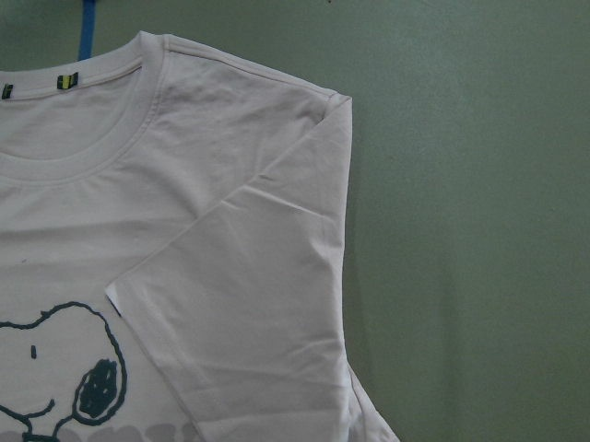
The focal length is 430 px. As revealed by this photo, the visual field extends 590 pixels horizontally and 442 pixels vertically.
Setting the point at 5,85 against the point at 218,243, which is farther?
the point at 5,85

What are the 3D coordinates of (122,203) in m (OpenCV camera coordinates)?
(-0.121, -0.011, 0.297)

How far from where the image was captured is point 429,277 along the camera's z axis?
270 millimetres

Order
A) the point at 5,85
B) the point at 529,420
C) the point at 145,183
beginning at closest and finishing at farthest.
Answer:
1. the point at 529,420
2. the point at 145,183
3. the point at 5,85

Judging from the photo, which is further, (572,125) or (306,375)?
(572,125)

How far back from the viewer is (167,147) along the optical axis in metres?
0.302

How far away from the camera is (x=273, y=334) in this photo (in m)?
0.268

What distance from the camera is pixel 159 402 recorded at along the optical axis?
0.883ft

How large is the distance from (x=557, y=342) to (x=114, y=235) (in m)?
0.291

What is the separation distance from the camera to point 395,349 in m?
0.263

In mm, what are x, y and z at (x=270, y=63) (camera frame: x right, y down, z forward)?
(-19, -113, 308)

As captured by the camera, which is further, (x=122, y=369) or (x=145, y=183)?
(x=145, y=183)

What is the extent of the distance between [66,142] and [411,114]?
247mm

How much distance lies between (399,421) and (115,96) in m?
0.294

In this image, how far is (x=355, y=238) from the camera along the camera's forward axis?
279 millimetres

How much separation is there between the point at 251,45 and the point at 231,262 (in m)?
0.160

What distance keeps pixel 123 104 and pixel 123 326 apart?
15.8 centimetres

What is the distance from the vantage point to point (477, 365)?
0.258 metres

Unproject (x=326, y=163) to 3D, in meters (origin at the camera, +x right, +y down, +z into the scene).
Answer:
(0.021, -0.038, 0.286)

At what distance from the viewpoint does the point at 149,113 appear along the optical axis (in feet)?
1.010

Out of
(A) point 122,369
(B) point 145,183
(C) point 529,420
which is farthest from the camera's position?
(B) point 145,183

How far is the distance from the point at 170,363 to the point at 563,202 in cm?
27.1

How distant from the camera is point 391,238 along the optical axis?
27.7cm
